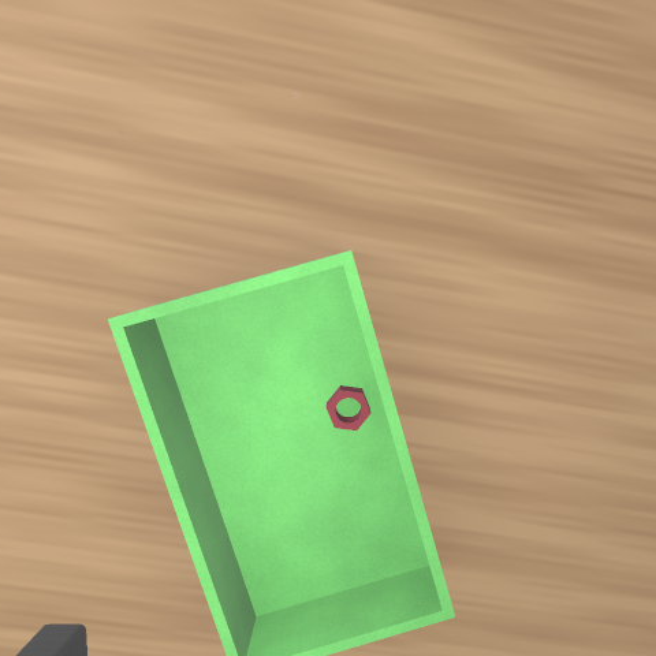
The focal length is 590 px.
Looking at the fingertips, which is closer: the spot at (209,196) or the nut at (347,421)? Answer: the nut at (347,421)
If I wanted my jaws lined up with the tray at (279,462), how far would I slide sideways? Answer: left 34 mm
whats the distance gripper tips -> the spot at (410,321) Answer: 110 mm
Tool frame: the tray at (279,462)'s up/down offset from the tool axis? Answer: up 6 mm
